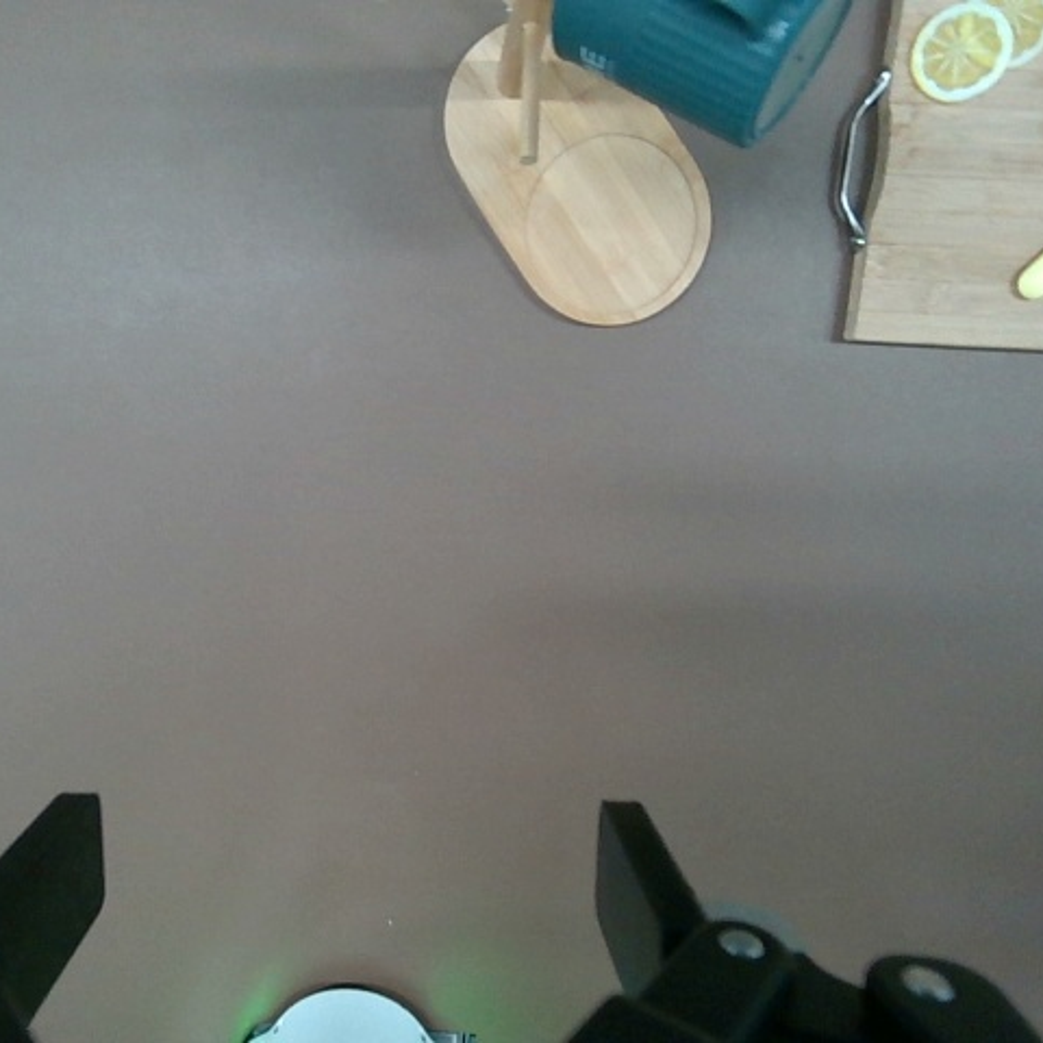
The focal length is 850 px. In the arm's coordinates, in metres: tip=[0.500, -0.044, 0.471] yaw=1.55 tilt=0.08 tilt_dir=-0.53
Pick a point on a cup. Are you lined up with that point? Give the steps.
Cup: pixel (689, 55)
Going straight down, the gripper lands at: (415, 514)
Error right in the image ≈ 0.119 m
Error up in the image ≈ 0.219 m
Image right, in the arm's axes = (cos(yaw), sin(yaw)) = (cos(1.55), sin(1.55)) = (0.021, 1.000)
Image up, in the arm's axes = (-sin(yaw), cos(yaw)) = (-1.000, 0.021)
Move = error right * image right + error up * image up = 0.119 * (0.021, 1.000) + 0.219 * (-1.000, 0.021) = (-0.217, 0.124) m
Goal = tip + move = (0.500, -0.044) + (-0.217, 0.124) = (0.283, 0.080) m
Length of the move = sqrt((-0.217)^2 + 0.124^2) = 0.250 m
Lined up (within 0.02 m)? 0.250 >= 0.02, so no
